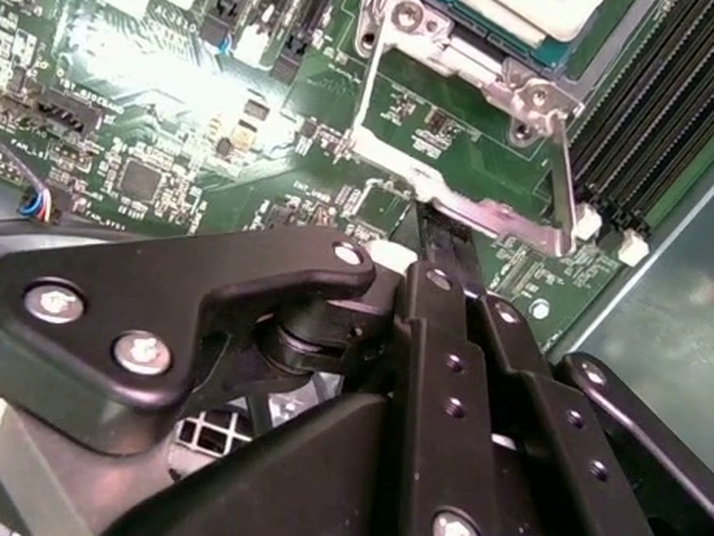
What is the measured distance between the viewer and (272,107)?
0.628ft

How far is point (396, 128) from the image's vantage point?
7.65 inches

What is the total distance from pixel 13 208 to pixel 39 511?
18.4 cm

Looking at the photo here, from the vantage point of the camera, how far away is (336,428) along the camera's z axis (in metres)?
0.080

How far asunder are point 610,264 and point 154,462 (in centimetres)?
19.0

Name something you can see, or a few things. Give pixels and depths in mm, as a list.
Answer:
- cpu cover (486, 213): 161 mm

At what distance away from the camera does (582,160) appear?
0.197m

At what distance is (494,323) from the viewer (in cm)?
12.0

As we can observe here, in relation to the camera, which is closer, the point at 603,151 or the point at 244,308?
the point at 244,308

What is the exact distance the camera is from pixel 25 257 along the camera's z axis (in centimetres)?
7.7

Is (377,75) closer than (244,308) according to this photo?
No

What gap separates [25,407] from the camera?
70 mm

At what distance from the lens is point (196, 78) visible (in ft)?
0.612

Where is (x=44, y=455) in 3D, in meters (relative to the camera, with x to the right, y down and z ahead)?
(-0.034, 0.020, 0.067)

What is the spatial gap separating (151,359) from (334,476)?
25 millimetres

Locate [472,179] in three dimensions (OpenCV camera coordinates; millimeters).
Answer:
(39, -29, 203)

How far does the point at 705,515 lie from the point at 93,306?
0.309ft

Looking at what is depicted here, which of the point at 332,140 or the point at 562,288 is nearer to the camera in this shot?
the point at 332,140
